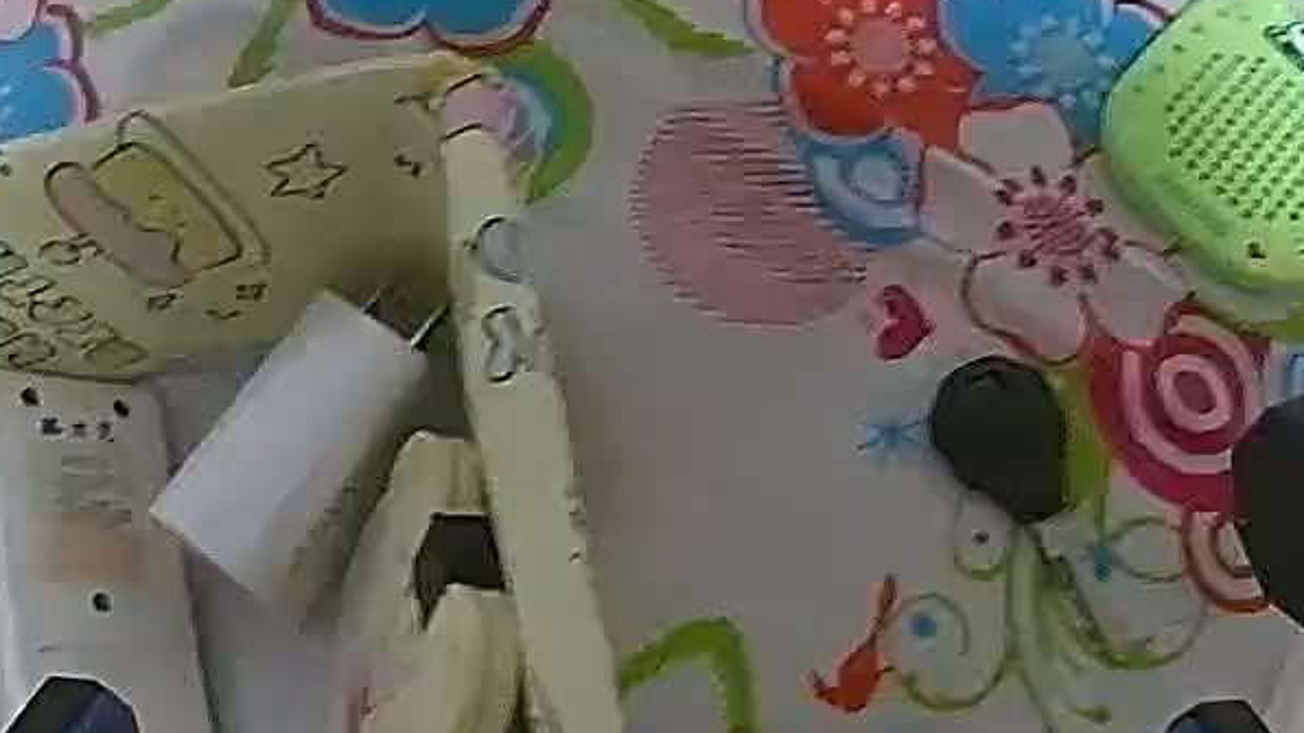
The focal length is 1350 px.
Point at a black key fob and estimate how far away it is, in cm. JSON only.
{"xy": [1000, 440], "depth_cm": 29.5}
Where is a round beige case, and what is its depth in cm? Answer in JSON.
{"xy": [416, 681], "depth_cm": 21.5}
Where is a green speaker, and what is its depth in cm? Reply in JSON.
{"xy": [1259, 123], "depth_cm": 32.2}
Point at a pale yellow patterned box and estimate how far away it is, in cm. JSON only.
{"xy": [559, 550], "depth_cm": 19.5}
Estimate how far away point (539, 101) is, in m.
0.338
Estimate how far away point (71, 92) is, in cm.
34.5
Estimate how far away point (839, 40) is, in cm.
34.3
